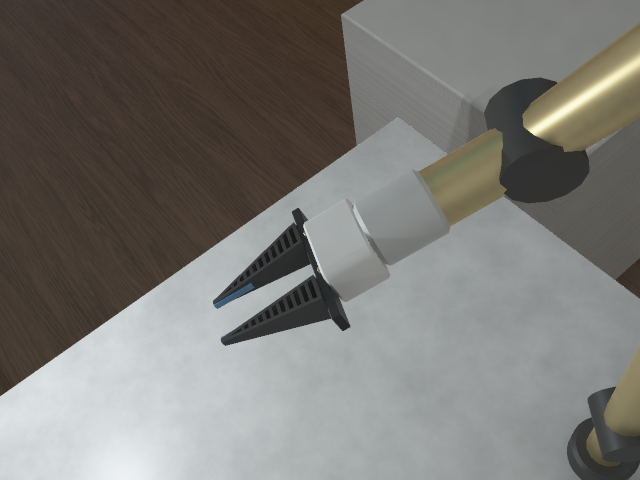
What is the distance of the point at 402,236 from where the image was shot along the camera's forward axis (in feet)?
1.349

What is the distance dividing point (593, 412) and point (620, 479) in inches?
3.72

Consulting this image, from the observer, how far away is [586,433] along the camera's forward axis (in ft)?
2.341

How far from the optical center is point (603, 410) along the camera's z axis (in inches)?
25.13

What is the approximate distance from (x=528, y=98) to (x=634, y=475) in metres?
0.502

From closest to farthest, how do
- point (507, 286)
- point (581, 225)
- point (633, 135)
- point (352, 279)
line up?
point (352, 279)
point (507, 286)
point (633, 135)
point (581, 225)

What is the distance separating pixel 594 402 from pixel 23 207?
199.8 centimetres

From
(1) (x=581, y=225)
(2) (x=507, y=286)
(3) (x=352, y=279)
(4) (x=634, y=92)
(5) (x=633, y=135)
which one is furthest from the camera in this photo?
(1) (x=581, y=225)

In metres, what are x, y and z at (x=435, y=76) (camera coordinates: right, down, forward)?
(0.205, -0.290, 1.207)

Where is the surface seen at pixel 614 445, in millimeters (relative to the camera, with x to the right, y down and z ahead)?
(268, 187, 618)

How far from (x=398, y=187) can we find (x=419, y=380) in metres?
0.443

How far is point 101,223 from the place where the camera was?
212.8 cm

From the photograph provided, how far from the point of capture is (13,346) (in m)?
1.917

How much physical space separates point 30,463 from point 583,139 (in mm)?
730

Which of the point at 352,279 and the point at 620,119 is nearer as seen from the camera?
the point at 620,119

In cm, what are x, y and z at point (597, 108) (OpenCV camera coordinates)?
(14.1, -6.7, 34.6)

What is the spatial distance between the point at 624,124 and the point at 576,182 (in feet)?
0.202

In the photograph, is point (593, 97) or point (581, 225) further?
point (581, 225)

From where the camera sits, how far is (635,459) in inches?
25.36

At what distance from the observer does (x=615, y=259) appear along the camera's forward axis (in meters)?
1.646

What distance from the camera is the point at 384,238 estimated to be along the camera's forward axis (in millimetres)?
411

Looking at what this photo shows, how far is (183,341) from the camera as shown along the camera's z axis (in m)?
0.875

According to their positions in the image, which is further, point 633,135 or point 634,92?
point 633,135
